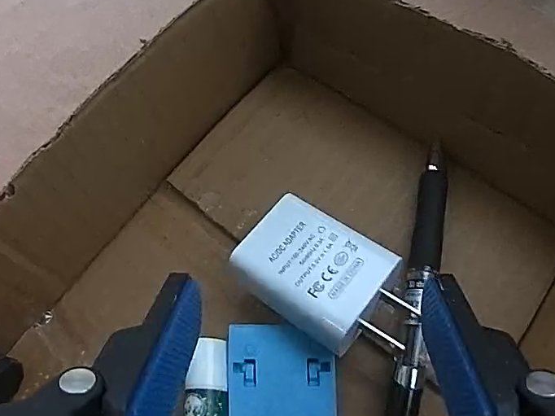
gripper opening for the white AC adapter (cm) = 4.7
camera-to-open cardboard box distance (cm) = 15.5
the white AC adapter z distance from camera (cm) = 15.5
